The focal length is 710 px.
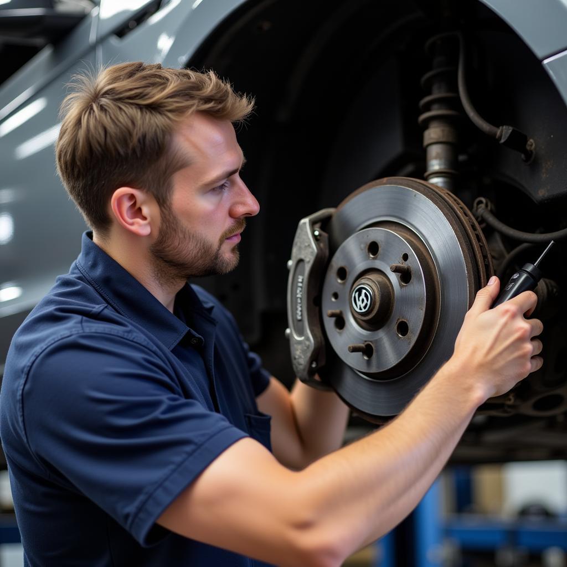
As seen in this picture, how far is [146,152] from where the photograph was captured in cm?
92

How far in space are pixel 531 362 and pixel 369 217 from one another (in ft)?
0.95

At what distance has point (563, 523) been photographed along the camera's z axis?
3496 mm

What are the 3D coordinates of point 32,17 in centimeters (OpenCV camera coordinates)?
(-43, -46, 122)

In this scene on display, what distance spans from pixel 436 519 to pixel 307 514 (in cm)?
332

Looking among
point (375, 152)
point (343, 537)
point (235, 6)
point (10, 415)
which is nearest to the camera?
point (343, 537)

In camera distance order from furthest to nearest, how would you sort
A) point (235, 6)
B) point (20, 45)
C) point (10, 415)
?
point (20, 45) → point (235, 6) → point (10, 415)

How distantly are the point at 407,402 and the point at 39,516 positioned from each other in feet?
1.57

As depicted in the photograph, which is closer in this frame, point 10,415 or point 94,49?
point 10,415

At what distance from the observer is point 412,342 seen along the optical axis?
0.90 m

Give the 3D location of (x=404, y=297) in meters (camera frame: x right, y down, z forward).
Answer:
(0.15, 0.02, 0.91)

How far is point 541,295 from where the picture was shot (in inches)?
36.2

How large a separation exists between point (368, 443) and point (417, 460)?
5 cm

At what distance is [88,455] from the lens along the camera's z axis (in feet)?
2.45

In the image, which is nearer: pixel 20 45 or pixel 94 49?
pixel 94 49

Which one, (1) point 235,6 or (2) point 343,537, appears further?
(1) point 235,6

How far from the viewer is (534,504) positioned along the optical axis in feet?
12.8

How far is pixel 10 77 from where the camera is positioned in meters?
1.62

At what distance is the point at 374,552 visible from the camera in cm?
471

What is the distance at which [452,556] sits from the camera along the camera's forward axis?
148 inches

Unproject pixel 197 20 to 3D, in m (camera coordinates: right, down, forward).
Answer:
(-0.13, -0.39, 1.06)

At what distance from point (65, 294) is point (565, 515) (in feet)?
12.4

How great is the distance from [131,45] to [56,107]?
0.67 feet
